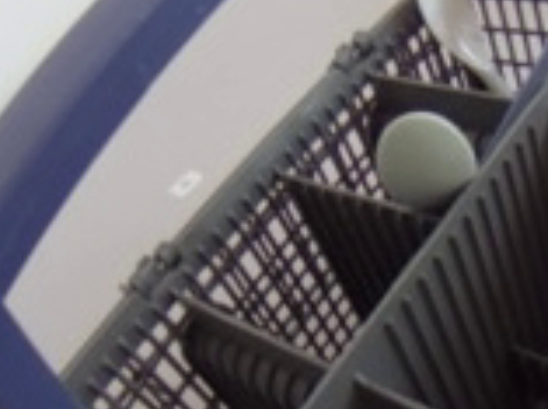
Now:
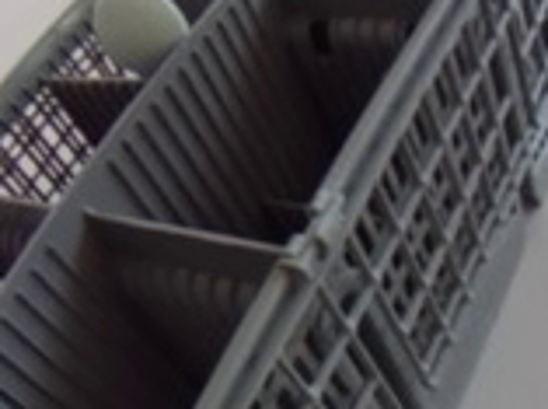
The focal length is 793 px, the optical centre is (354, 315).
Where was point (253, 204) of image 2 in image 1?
[502, 353]
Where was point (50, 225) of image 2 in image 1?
[320, 397]
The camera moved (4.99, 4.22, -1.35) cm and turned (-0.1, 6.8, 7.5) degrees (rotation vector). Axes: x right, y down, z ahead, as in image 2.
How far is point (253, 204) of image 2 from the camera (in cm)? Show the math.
Same point in image 1: (502, 353)
Lens distortion: small
With the camera's turn undone = (502, 353) rotated by (0.1, -6.8, -7.5) degrees = (410, 338)
Shift in x = 410 - 253 = 157 px
Pixels from centre = 410 - 354 = 56 px
Depth = (focal length × move right - pixels from centre × move ahead) / shift = (793 × 4.99 - 56 × (-1.35)) / 157 = (3957.07 - (-75.6)) / 157 = 4032.67 / 157 = 25.7 cm
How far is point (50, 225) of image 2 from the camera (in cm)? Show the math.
Same point in image 1: (320, 397)
Lens distortion: too large to triangulate
Depth by eye ≈ 19.0 cm
